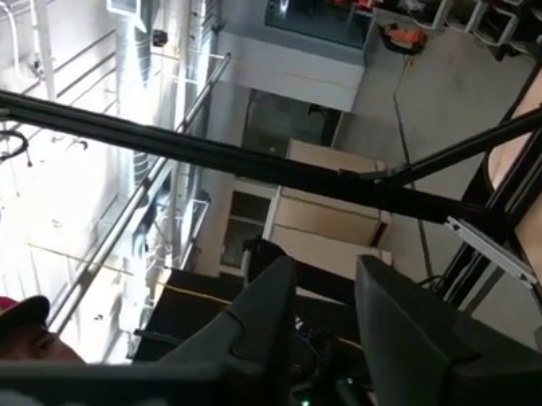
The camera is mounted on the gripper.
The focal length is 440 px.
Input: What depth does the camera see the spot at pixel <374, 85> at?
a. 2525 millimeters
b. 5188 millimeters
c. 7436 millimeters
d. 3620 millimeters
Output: b.
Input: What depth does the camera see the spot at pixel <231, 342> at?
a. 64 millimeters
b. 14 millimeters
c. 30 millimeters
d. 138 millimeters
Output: a.
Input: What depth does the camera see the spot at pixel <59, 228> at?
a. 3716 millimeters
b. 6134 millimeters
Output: a.
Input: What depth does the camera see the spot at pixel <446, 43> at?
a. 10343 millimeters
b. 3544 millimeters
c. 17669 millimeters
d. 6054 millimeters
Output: b.
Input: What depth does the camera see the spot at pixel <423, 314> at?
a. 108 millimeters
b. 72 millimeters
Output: b.
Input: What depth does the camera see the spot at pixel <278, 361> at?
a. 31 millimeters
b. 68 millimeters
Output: b.
